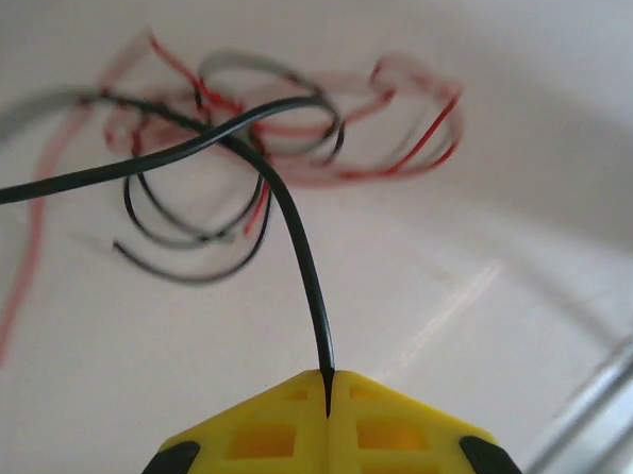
From where the picture was taken, point (206, 270) is about 23.9cm away.
Out of point (481, 450) and point (233, 364), closest to the camera is point (481, 450).
Along the camera's viewing axis, point (5, 124) is 23.0cm out.
